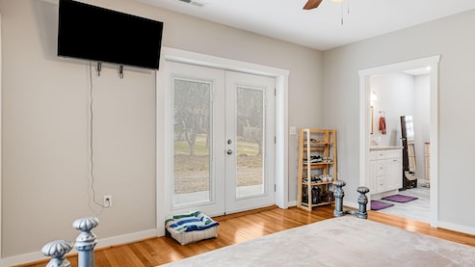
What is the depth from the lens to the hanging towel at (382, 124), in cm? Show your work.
Edges: (381, 115), (382, 134)
Physical size across the line of sight ≈ 38.8 cm
Size in pixels = √((382 − 381)² + (134 − 115)²) = 19 px
Focal length ≈ 290 px
Depth = focal length × physical size / size in pixels = 290 × 38.8 / 19 = 592.2 cm
